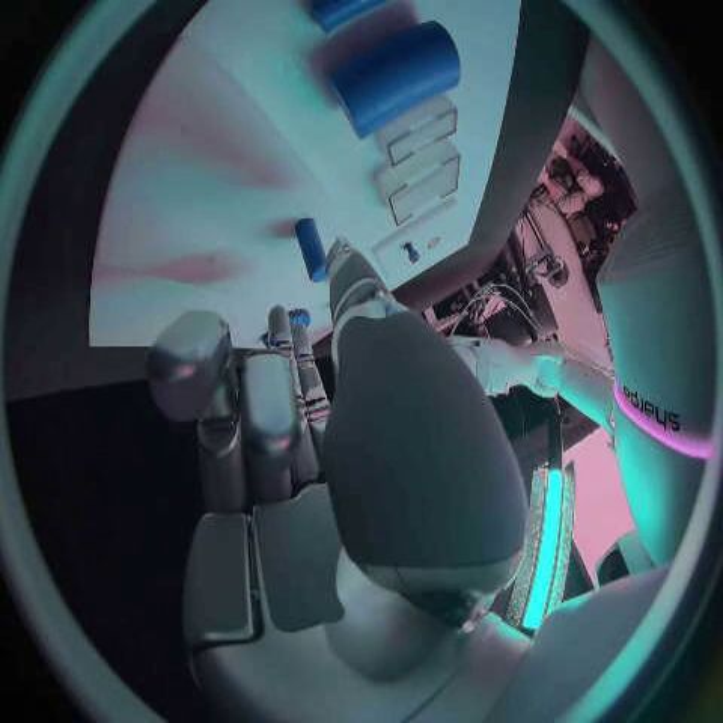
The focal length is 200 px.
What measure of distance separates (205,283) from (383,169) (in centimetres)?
16.9

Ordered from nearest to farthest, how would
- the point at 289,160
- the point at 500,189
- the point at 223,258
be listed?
the point at 289,160, the point at 223,258, the point at 500,189

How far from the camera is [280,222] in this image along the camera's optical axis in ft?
0.459

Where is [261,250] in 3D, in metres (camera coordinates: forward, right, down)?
(0.154, -0.082, -0.075)

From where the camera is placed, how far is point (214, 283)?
153 mm

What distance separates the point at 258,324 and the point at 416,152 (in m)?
0.241

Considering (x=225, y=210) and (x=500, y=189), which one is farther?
(x=500, y=189)

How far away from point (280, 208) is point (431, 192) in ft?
0.420

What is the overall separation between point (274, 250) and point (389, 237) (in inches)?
5.11

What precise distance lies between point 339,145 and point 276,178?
4.5cm

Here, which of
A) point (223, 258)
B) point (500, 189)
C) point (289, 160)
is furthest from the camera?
point (500, 189)

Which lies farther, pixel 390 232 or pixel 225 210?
pixel 390 232

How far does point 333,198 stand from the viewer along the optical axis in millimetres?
143

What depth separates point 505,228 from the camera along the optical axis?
325 mm

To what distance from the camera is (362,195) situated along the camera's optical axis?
15.1 centimetres

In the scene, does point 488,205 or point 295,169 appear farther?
point 488,205

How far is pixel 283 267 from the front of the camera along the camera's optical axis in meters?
0.188

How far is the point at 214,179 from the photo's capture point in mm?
84

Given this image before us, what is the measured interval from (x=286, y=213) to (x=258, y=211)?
0.023 metres

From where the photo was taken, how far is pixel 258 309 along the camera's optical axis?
0.745 feet

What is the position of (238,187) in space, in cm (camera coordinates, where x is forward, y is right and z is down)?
(9.7, -7.4, -8.7)

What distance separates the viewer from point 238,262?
151 mm

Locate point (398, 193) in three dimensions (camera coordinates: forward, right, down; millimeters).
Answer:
(141, 34, -107)
